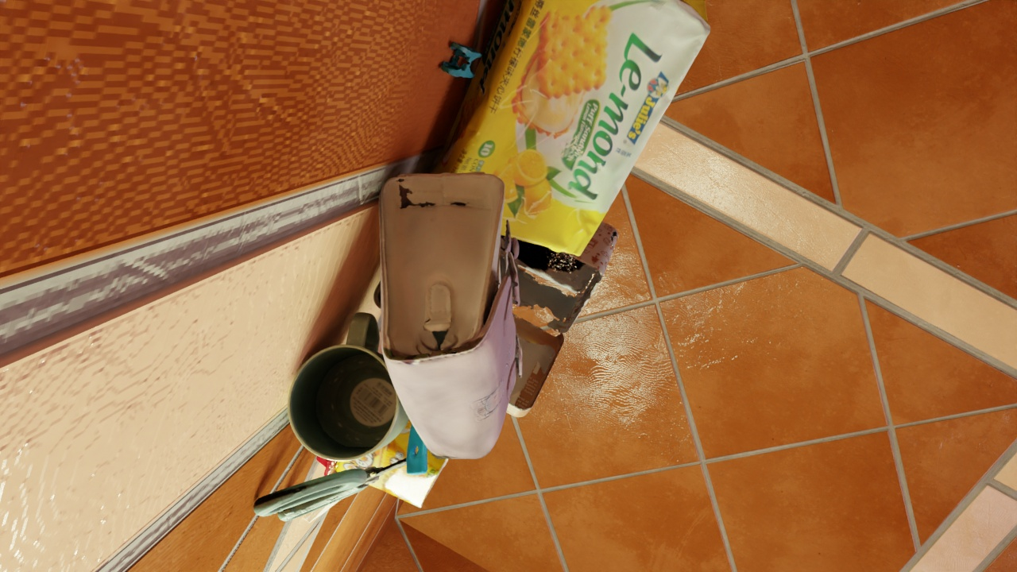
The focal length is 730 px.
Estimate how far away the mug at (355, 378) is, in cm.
58.0
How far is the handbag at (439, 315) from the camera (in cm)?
53.9
